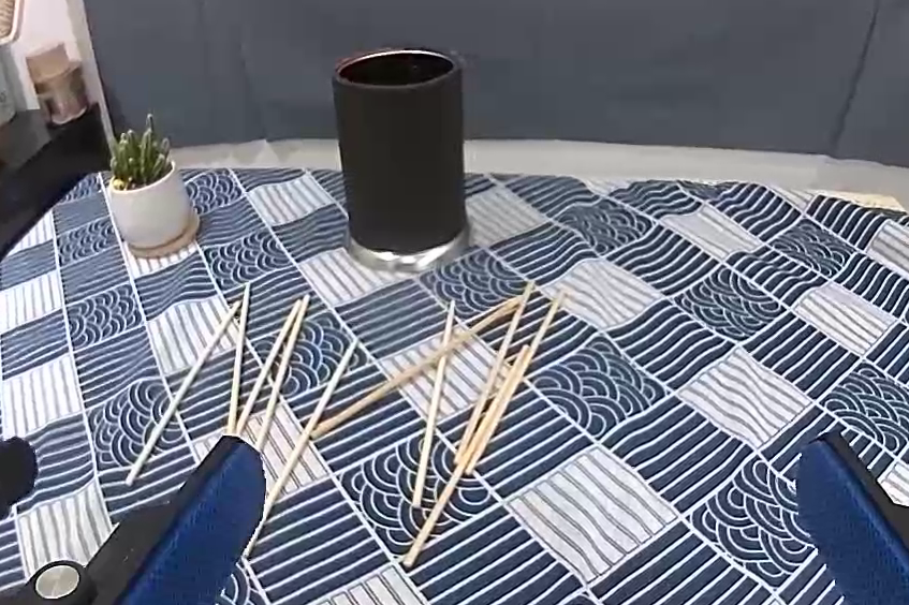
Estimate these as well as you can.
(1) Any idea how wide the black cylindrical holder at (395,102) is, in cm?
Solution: About 10.0 cm.
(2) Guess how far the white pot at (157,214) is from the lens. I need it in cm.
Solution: About 55.1 cm.
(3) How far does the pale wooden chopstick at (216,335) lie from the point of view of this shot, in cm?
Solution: About 47.9 cm.
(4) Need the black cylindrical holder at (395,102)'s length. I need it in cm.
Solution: About 19.4 cm.
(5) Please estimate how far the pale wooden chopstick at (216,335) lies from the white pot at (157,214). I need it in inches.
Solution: About 6.3 in.
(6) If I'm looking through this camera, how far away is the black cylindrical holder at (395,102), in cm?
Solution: About 48.2 cm.
